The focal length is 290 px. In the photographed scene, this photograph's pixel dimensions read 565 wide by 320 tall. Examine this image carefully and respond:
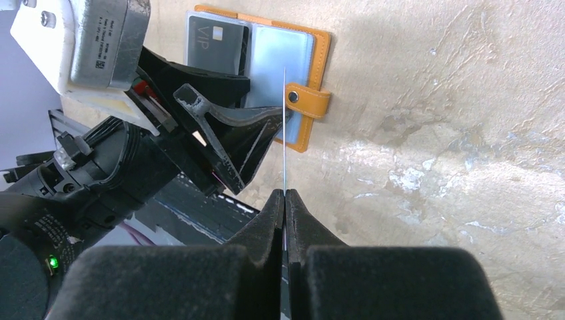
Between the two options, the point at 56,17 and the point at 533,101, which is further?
the point at 533,101

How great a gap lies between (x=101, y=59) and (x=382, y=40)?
17.2cm

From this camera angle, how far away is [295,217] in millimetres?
102

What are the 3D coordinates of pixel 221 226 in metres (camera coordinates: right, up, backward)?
(-0.085, -0.078, -0.369)

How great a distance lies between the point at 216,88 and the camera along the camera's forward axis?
0.24 m

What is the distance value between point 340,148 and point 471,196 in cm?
10.1

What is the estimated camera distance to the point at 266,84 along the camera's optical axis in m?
0.26

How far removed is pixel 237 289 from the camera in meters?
0.03

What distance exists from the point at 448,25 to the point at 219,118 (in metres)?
0.15

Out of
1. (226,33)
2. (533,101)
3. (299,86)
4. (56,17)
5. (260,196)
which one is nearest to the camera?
(56,17)

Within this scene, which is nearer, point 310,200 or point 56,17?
point 56,17

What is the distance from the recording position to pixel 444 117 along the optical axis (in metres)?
0.19

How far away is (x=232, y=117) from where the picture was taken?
188 millimetres

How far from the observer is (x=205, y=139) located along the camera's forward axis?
178mm

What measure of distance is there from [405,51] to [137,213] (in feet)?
1.59

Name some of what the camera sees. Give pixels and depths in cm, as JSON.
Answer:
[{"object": "credit card", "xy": [217, 52], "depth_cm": 27.9}]

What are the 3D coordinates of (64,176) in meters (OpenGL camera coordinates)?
(-0.133, -0.007, -0.170)

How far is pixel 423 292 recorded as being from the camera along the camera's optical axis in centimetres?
3.1
